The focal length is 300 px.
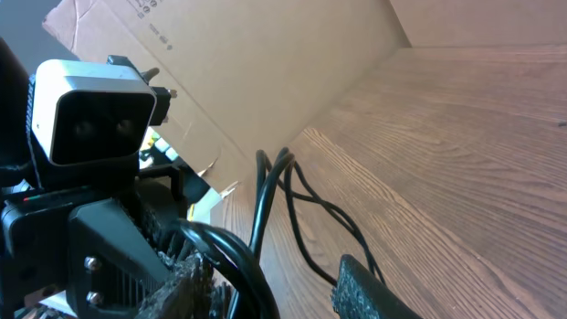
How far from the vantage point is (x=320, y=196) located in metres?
0.636

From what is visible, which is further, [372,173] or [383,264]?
[372,173]

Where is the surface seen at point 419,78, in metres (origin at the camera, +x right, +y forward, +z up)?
(0.337, 0.738, 0.202)

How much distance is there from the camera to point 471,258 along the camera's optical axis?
35.2 cm

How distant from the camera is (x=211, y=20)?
31.88 inches

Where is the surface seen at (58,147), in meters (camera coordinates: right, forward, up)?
(-0.096, 0.124, 0.005)

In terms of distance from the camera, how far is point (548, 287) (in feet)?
0.950

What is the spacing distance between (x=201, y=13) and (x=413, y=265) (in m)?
0.781

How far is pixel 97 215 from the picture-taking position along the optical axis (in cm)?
13.5

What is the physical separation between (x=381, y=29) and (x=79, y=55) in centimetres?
86.5

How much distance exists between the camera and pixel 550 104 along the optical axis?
0.439 metres

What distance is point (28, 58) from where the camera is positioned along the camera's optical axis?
0.801 metres

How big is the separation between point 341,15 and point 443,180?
0.630m

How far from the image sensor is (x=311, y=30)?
0.880 m

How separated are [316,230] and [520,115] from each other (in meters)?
0.380

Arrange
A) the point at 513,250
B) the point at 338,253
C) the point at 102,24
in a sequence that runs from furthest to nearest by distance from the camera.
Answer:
the point at 102,24, the point at 338,253, the point at 513,250

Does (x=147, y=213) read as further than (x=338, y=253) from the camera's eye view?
No

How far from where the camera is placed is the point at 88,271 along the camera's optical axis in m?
0.139

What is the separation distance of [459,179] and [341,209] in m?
0.203

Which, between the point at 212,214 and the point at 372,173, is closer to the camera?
the point at 372,173

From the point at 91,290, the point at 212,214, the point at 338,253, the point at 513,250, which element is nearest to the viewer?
the point at 91,290

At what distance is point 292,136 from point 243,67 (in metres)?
0.269

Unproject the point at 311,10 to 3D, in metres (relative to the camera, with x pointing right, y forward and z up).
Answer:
(0.082, 0.860, 0.433)
